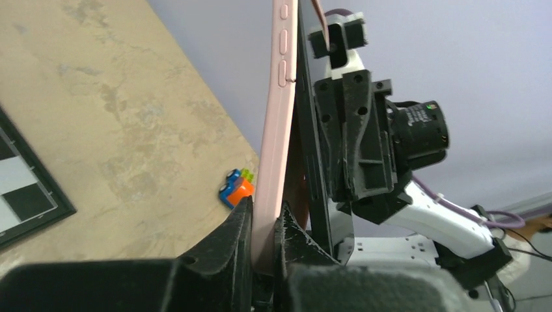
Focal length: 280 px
> Tell me the distance between the camera and point (x=200, y=107). Give it in millimeters. Just the number.
667
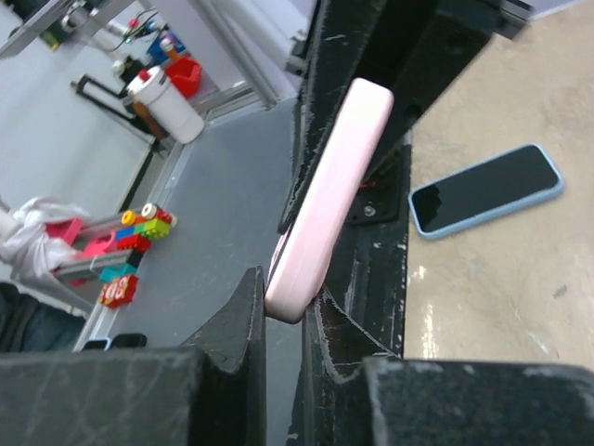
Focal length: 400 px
> Tell me the distance between the camera and point (x=280, y=410). Give it in millimeters. Just the number.
91
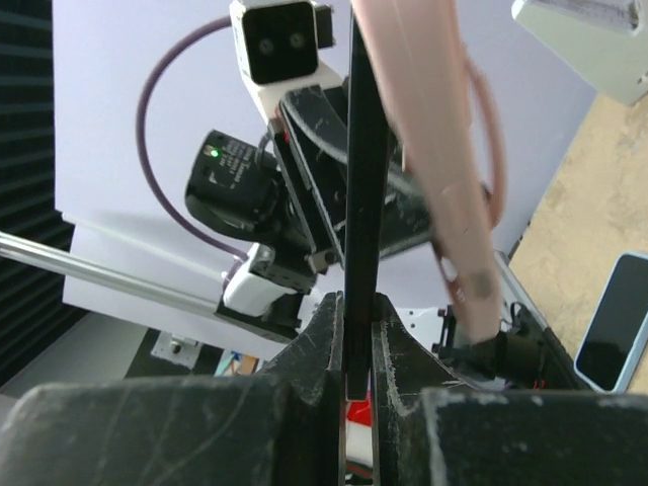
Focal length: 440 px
> Tell me the distance between the camera and point (x=460, y=353). Give it in millimeters. Just the number.
520
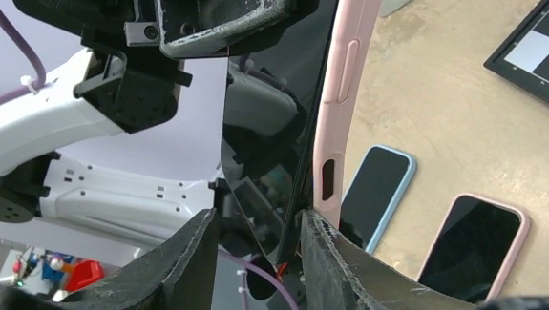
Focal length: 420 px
> Tell me the distance between the camera and point (x=28, y=259). Give it in millimeters. Just the number.
1367
